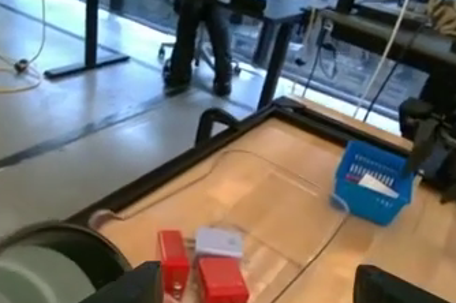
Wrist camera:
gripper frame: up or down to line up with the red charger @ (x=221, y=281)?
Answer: down
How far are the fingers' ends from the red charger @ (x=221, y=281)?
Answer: approx 36.3 cm
